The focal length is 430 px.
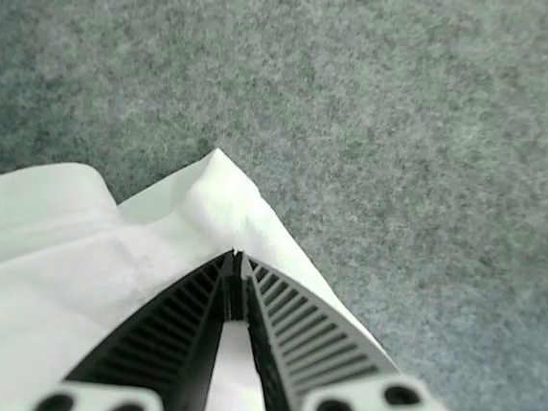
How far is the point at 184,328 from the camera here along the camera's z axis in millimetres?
99

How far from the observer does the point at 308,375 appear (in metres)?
0.08

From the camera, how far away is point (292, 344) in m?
0.09

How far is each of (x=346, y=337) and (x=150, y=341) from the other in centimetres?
4.1

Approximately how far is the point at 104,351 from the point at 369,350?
0.176 feet

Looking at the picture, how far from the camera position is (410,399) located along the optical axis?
76mm

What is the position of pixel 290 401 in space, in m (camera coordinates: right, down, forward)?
(0.003, 0.034, 0.078)

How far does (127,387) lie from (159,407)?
1.2 centimetres

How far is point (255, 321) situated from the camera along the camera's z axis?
0.11 meters

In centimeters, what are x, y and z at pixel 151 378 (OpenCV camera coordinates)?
(-2.3, 3.3, 8.4)

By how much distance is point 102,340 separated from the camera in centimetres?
9.0

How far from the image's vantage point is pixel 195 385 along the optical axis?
0.10 m

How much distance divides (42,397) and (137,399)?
1.5cm

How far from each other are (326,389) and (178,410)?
0.03 meters

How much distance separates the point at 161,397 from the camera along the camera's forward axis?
0.08m

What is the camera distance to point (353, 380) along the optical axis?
0.08 m

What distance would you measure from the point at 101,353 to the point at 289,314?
0.135 feet

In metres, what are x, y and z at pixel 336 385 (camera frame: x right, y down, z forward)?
(0.011, 0.033, 0.081)
